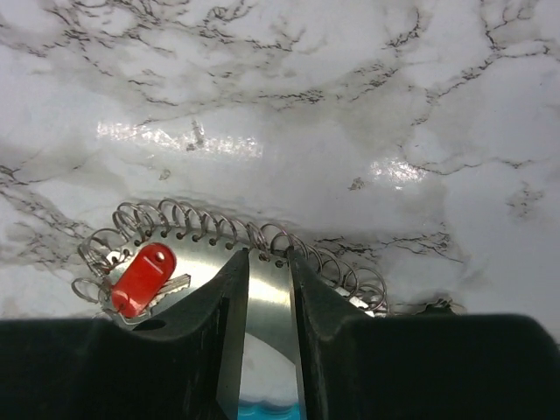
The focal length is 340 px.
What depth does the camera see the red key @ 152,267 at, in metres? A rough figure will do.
0.19 m
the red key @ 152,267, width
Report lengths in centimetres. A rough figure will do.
2 cm
